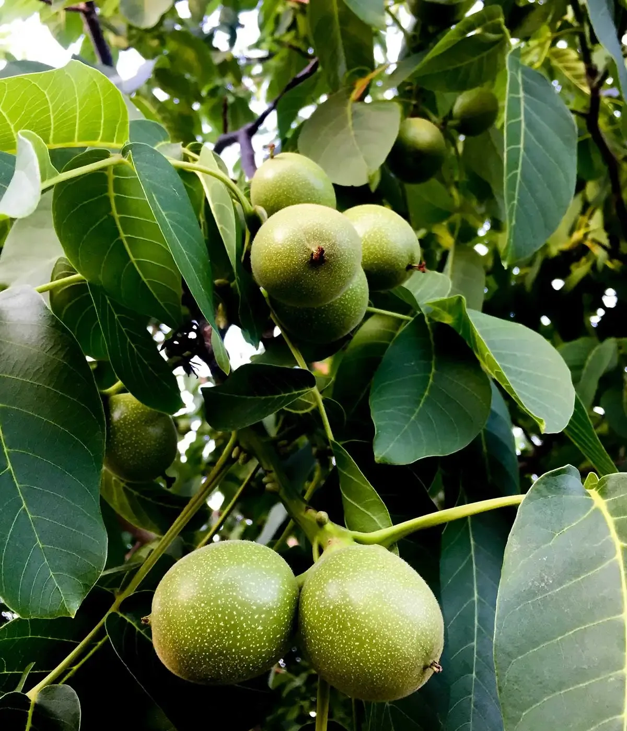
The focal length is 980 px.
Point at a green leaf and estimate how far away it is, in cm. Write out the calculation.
Position in the image: (178, 230)
Edges: (139, 142), (229, 368)
Size in pixels = √((229 - 139)² + (368 - 142)²) = 243 px
Real size ≈ 8.6 cm
Distance = focal length · real size / size in pixels = 980 · 8.6 / 243 = 34.7 cm
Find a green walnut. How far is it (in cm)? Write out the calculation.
Position in the image: (370, 623)
Edges: (329, 554), (409, 692)
Size in pixels = √((409 - 329)² + (692 - 554)²) = 160 px
Real size ≈ 5.2 cm
Distance = focal length · real size / size in pixels = 980 · 5.2 / 160 = 31.9 cm
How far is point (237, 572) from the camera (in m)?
0.33
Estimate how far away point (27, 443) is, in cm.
32.8
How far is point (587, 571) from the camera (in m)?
0.32
